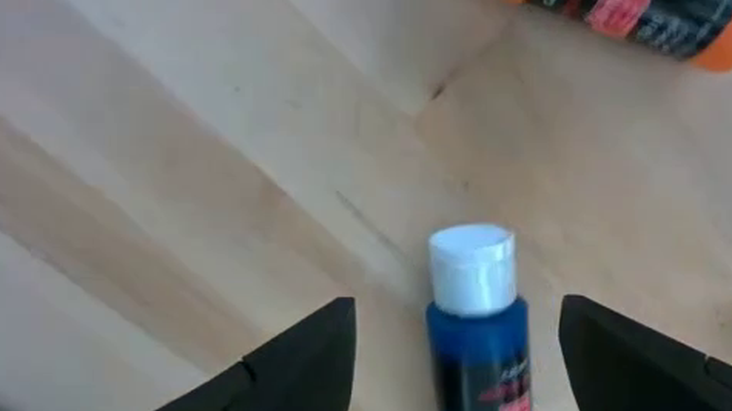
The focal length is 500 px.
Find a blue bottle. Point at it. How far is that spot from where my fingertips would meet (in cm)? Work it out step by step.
Where the fingertips would meet: at (471, 319), depth ≈ 10.9 cm
Blue bottle: at (478, 310), depth ≈ 15.2 cm
Ahead = object depth − fingertip depth = 15.2 − 10.9 = 4.3 cm
Right of the fingertips ≈ 0.6 cm
Down from the fingertips ≈ 0.4 cm
Distance = √(ahead² + right² + down²) = √(4.3² + 0.6² + 0.4²) = 4.4 cm
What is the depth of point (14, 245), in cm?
17.2
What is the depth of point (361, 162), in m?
0.166
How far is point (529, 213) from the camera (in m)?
0.172
